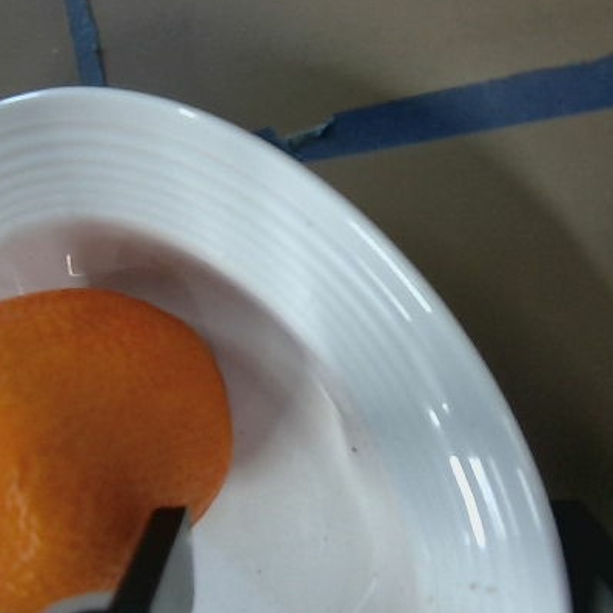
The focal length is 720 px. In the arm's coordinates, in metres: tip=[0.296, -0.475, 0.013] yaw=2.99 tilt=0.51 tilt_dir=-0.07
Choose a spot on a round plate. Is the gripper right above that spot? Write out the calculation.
Round plate: pixel (381, 513)
Where the gripper would land: (375, 519)
Error right in the image: about 0.002 m
Error up in the image: about 0.002 m
Image right, in the arm's axes = (cos(yaw), sin(yaw)) = (cos(2.99), sin(2.99)) = (-0.989, 0.151)
Image up, in the arm's axes = (-sin(yaw), cos(yaw)) = (-0.151, -0.989)
Move = error right * image right + error up * image up = 0.002 * (-0.989, 0.151) + 0.002 * (-0.151, -0.989) = (-0.002, -0.002) m
Goal = tip + move = (0.296, -0.475) + (-0.002, -0.002) = (0.294, -0.477) m
Length of the move = sqrt((-0.002)^2 + (-0.002)^2) = 0.003 m
Lined up (within 0.02 m)? 0.003 < 0.02, so yes
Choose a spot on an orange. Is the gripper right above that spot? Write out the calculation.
Orange: pixel (59, 413)
Where the gripper would land: (375, 519)
Error right in the image: about -0.046 m
Error up in the image: about 0.034 m
Image right, in the arm's axes = (cos(yaw), sin(yaw)) = (cos(2.99), sin(2.99)) = (-0.989, 0.151)
Image up, in the arm's axes = (-sin(yaw), cos(yaw)) = (-0.151, -0.989)
Move = error right * image right + error up * image up = -0.046 * (-0.989, 0.151) + 0.034 * (-0.151, -0.989) = (0.040, -0.041) m
Goal = tip + move = (0.296, -0.475) + (0.040, -0.041) = (0.336, -0.516) m
Length of the move = sqrt(0.040^2 + (-0.041)^2) = 0.057 m
Lined up (within 0.02 m)? 0.057 >= 0.02, so no
